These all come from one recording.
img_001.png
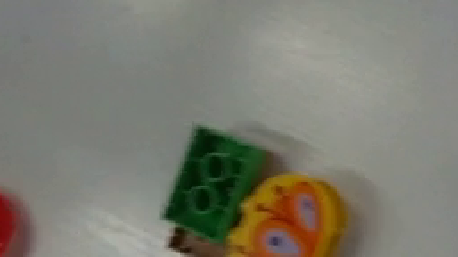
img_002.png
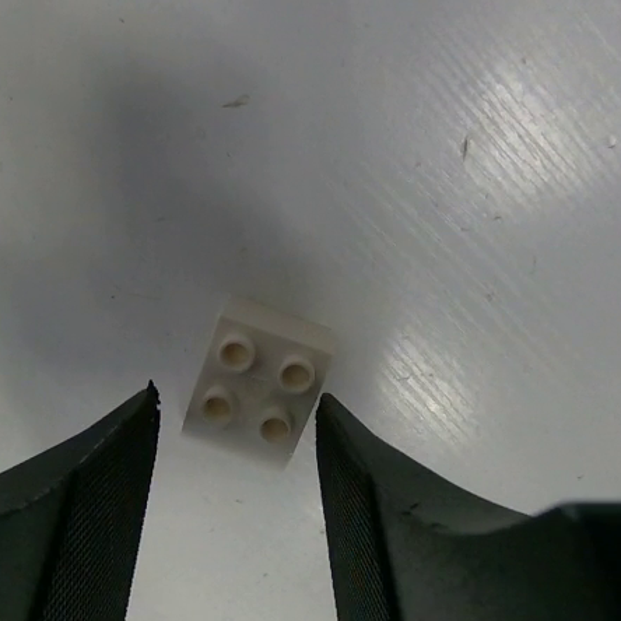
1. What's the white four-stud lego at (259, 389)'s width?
3.1 cm
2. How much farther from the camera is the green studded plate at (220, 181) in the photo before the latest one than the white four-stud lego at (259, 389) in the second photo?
17.9 cm
